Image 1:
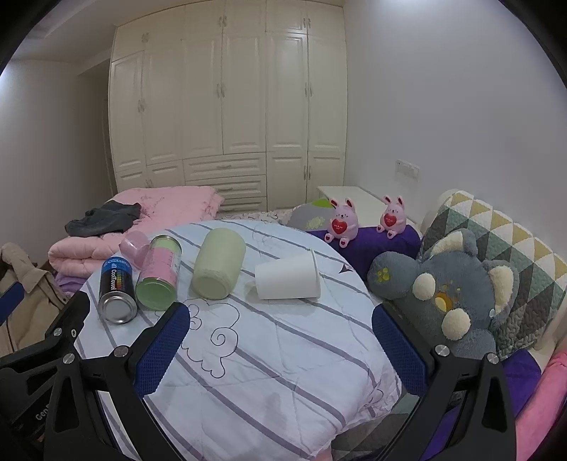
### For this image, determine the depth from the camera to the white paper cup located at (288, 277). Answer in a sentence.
In camera coordinates, the white paper cup located at (288, 277) has a depth of 29.1cm.

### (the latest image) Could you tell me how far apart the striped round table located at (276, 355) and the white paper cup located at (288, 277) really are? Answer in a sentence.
Taking depth into account, the striped round table located at (276, 355) and the white paper cup located at (288, 277) are 10.5cm apart.

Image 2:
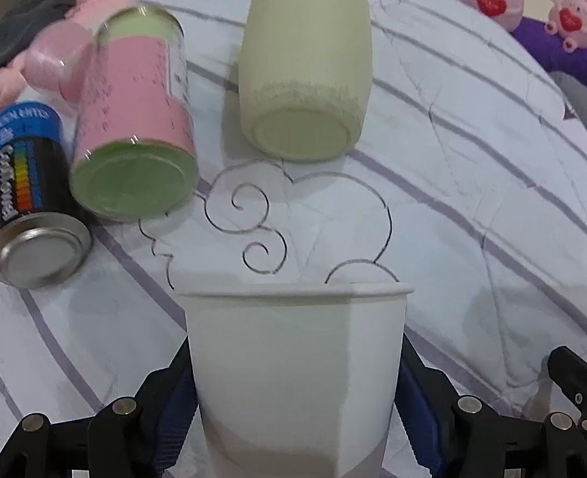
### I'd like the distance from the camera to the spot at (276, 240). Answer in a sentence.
The distance from the camera to the spot at (276, 240) is 16.5cm.

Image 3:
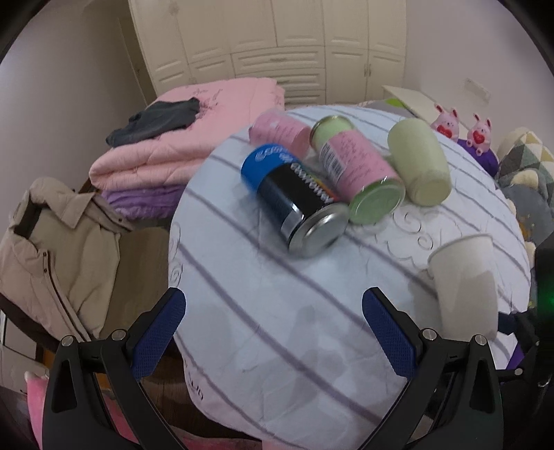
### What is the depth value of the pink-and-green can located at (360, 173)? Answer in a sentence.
Measured from the camera, the pink-and-green can located at (360, 173) is 17.8cm away.

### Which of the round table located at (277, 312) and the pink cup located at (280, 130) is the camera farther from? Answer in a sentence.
Of the round table located at (277, 312) and the pink cup located at (280, 130), the more remote from the camera is the pink cup.

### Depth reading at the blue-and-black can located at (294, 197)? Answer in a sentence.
The range from the camera to the blue-and-black can located at (294, 197) is 16.8cm.

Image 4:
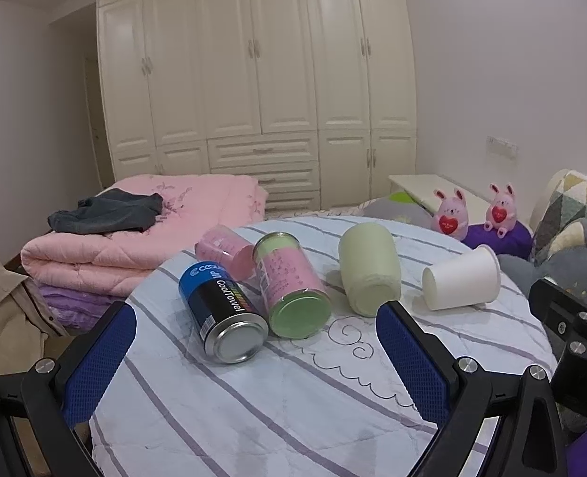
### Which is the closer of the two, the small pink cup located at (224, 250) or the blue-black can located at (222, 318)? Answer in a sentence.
Of the small pink cup located at (224, 250) and the blue-black can located at (222, 318), nearest the camera position is the blue-black can.

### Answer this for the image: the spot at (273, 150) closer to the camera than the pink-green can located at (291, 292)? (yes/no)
no

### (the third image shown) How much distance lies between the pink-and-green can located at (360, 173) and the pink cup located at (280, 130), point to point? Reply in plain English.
Straight-line distance, the pink-and-green can located at (360, 173) to the pink cup located at (280, 130): 12.6cm.

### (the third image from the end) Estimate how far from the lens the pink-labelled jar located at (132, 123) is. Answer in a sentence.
The pink-labelled jar located at (132, 123) lies at roughly 12.7cm from the camera.

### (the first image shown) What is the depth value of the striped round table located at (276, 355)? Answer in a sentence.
From where the picture was taken, the striped round table located at (276, 355) is about 23.2cm away.

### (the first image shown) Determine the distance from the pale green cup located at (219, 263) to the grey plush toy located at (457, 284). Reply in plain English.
Straight-line distance, the pale green cup located at (219, 263) to the grey plush toy located at (457, 284): 64.0cm.

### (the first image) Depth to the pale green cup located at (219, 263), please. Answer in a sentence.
Seen from the camera, the pale green cup located at (219, 263) lies at a depth of 30.8cm.

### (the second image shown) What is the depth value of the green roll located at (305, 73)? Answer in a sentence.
The depth of the green roll located at (305, 73) is 13.5cm.

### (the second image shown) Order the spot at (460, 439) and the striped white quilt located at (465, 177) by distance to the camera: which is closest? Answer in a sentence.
Of the two, the spot at (460, 439) and the striped white quilt located at (465, 177), the one nearest the camera is the spot at (460, 439).

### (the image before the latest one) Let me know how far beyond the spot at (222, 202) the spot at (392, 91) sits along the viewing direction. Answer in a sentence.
The depth gap between the spot at (222, 202) and the farther spot at (392, 91) is 88.4cm.

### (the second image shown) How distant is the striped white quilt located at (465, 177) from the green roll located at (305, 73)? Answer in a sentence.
The green roll located at (305, 73) and the striped white quilt located at (465, 177) sit about 10.7cm from each other.

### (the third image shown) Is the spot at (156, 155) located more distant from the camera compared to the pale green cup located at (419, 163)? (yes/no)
yes

